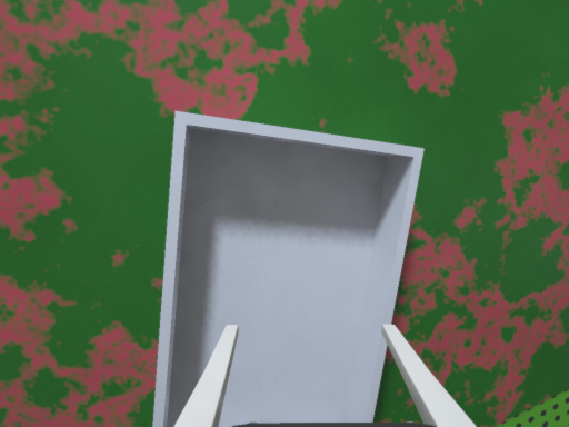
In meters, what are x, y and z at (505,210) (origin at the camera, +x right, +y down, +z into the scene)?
(0.137, -0.002, 0.206)

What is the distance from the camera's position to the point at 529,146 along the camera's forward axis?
20.1cm

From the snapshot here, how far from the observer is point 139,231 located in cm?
16.3

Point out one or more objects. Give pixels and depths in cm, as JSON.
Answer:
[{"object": "tray", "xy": [281, 268], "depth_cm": 17.9}]

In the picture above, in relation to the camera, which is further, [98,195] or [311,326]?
[311,326]

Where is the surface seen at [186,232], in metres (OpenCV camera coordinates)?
(-0.049, 0.010, 0.165)

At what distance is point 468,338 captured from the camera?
0.716 ft

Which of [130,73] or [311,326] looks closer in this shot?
[130,73]

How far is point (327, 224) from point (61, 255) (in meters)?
0.132

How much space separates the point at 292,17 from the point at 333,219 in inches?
4.03

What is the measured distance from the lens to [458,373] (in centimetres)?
22.2

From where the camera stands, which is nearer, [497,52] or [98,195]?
[98,195]

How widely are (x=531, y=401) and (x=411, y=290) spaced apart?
14.1cm

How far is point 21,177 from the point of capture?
14.9cm

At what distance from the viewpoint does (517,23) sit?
0.607 feet

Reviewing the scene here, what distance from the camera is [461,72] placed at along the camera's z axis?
0.602 feet

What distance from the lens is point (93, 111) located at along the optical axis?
150 mm

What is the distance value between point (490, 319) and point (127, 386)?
0.225 meters
